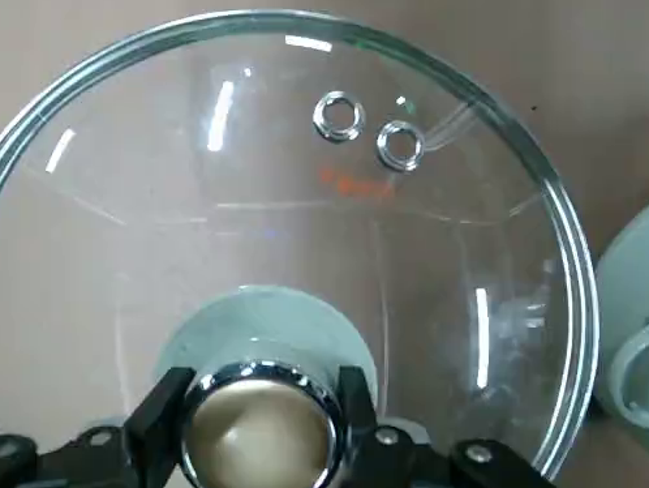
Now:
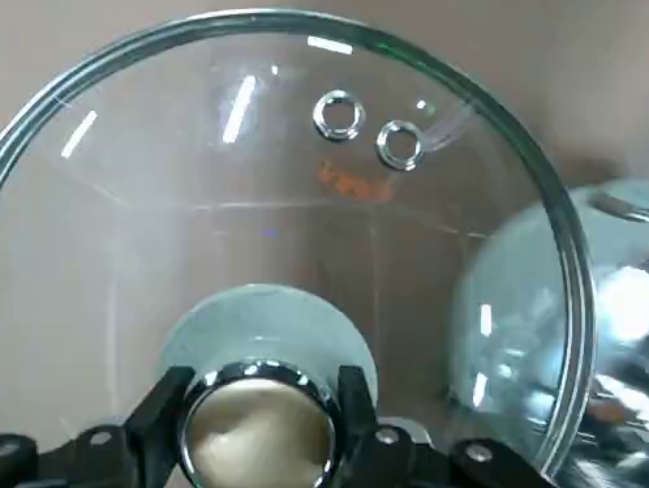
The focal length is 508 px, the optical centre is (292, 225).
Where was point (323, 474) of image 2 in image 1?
moved
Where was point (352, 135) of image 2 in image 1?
moved
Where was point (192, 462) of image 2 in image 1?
moved
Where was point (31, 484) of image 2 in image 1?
on the gripper
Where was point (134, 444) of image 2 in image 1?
on the gripper
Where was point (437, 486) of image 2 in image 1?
on the gripper
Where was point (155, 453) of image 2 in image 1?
on the gripper
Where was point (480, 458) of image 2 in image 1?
on the gripper
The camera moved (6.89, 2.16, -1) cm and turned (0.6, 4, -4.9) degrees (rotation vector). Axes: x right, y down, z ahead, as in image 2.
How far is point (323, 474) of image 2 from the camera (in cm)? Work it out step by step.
In image 1: it moved, so can't triangulate
Depth ≈ 12.2 cm
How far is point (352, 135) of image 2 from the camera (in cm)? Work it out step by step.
In image 1: it moved, so can't triangulate
Depth ≈ 24.6 cm
